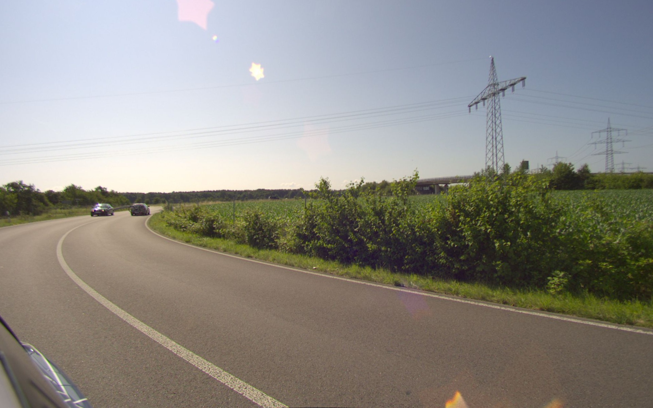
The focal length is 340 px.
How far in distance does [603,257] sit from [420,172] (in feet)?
12.7

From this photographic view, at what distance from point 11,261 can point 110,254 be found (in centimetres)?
243

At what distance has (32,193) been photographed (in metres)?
74.7

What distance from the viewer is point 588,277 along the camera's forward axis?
610 centimetres

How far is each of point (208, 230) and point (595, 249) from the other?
14325 millimetres

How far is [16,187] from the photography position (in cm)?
7336

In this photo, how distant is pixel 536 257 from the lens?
666 cm

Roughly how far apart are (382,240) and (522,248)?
3.01 metres

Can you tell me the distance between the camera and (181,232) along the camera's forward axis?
1971cm

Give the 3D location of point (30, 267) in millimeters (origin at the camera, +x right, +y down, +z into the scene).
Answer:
(-7594, 1637, 8845)

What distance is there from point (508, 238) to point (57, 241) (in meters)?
17.5

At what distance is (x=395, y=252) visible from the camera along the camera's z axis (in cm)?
835

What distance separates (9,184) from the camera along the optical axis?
7324cm

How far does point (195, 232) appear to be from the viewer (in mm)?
15672

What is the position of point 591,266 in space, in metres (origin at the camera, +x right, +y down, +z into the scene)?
(4.65, 1.06, 5.85)

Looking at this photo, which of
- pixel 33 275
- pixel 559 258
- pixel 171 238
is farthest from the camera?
pixel 171 238

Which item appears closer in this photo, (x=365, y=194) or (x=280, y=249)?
(x=365, y=194)

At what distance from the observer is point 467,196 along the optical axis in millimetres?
7764

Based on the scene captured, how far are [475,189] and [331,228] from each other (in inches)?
163

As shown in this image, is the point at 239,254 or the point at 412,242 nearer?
the point at 412,242

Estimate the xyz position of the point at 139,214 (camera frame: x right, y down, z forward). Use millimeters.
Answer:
(-21449, 1271, 39972)

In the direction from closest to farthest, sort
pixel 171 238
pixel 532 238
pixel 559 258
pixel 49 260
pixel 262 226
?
pixel 559 258 → pixel 532 238 → pixel 49 260 → pixel 262 226 → pixel 171 238
